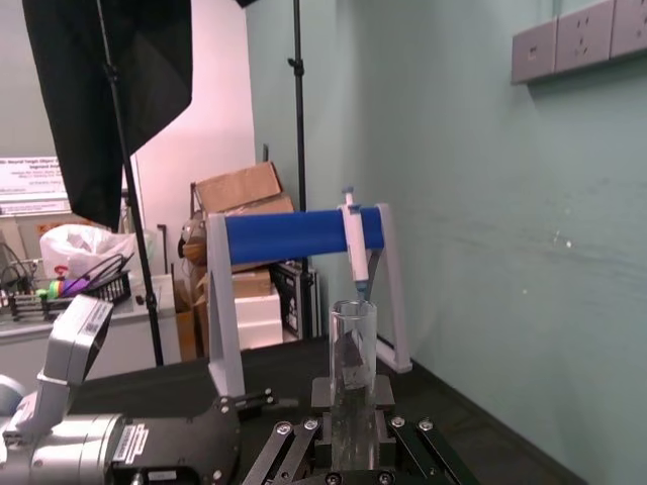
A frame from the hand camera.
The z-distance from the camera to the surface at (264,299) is 173 cm.
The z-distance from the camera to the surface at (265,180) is 180 cm.
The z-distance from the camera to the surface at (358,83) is 131 cm.
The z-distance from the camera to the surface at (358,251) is 61 cm.
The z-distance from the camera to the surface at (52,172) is 234 cm.
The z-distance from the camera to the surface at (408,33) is 105 cm.
